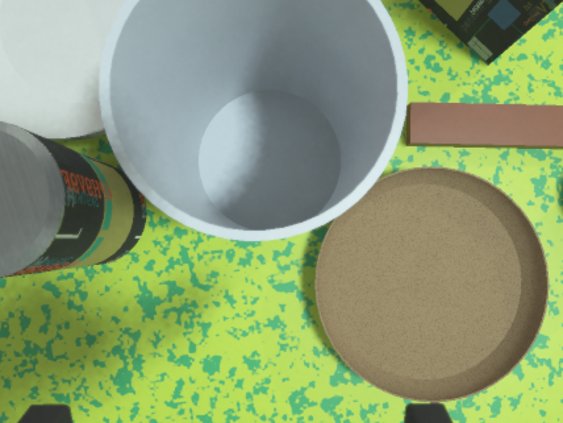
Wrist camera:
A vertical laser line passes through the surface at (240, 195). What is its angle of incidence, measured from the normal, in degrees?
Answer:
0°
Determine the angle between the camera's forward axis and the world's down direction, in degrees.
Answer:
3°
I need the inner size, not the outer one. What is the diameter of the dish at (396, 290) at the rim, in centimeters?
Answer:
14.4 centimetres
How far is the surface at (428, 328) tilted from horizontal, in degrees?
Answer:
0°
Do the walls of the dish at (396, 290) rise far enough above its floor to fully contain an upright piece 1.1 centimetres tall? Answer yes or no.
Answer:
yes
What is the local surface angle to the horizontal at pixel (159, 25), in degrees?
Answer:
90°
